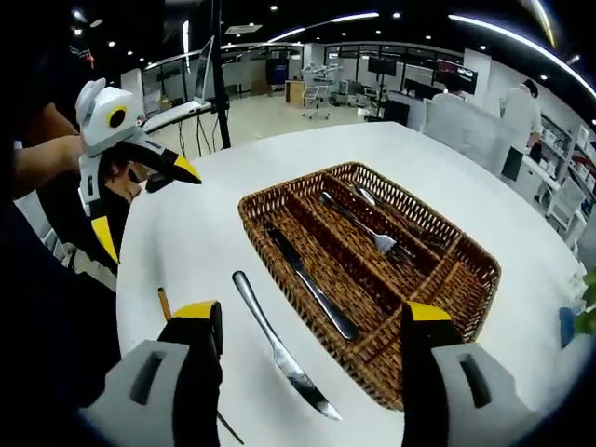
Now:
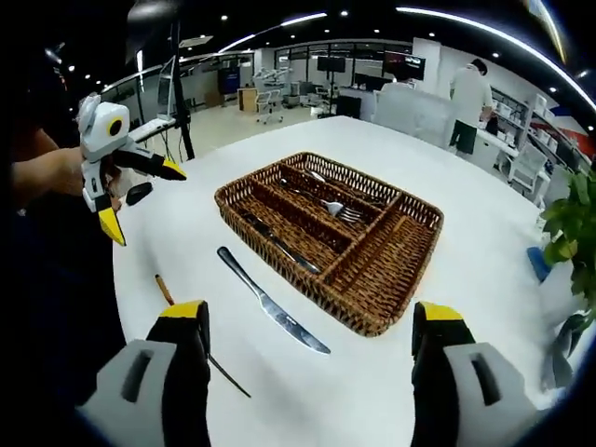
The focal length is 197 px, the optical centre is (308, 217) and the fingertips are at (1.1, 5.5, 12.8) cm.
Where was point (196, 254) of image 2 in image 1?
[207, 271]
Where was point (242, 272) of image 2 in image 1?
[258, 309]
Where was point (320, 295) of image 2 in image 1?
[349, 364]
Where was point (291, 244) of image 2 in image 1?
[325, 285]
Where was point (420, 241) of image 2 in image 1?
[469, 297]
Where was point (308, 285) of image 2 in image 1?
[337, 349]
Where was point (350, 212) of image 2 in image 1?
[401, 252]
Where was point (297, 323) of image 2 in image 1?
[313, 385]
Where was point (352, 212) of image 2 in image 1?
[403, 252]
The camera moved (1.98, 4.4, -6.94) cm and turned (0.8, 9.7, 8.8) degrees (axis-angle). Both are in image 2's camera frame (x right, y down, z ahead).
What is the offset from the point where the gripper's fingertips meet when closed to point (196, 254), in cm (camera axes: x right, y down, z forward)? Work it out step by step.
In image 1: (207, 271)
Lens distortion: too large to triangulate
Depth ~ 28.8 cm
Right of the camera ~ -19.0 cm
Down from the camera ~ 6.3 cm
From the fingertips = (right, down, depth) - fingertips = (-19.0, 6.3, 28.8) - (1.1, 5.5, 12.8) = (-20.1, 0.8, 16.0) cm
Would the fingertips close on that exact spot? no
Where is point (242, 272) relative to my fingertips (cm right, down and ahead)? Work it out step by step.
In image 1: (258, 309)
Lens distortion: too large to triangulate
Depth ~ 26.9 cm
Right of the camera ~ -9.7 cm
Down from the camera ~ 8.1 cm
From the fingertips = (right, down, depth) - fingertips = (-9.7, 8.1, 26.9) - (1.1, 5.5, 12.8) = (-10.8, 2.6, 14.1) cm
Would the fingertips close on that exact spot? no
